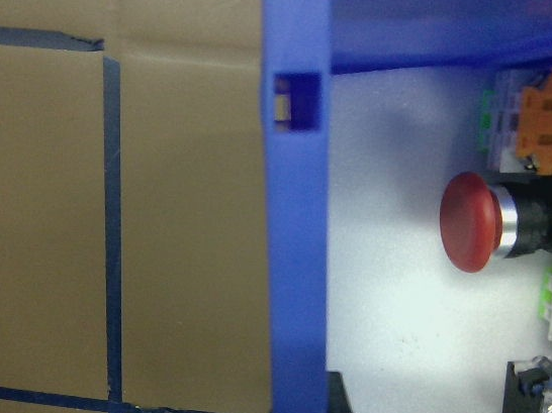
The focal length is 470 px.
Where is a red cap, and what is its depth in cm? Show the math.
Pixel: (469, 211)
Edge pixels: (470, 173), (470, 272)
Size in the image = 272 - 173 = 99 px
Physical size: about 5.4 cm
Distance = focal length * physical size / size in the image = 470 * 5.4 / 99 = 25.6 cm
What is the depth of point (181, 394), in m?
0.329
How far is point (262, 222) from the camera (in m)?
0.295
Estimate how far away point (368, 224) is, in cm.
29.1
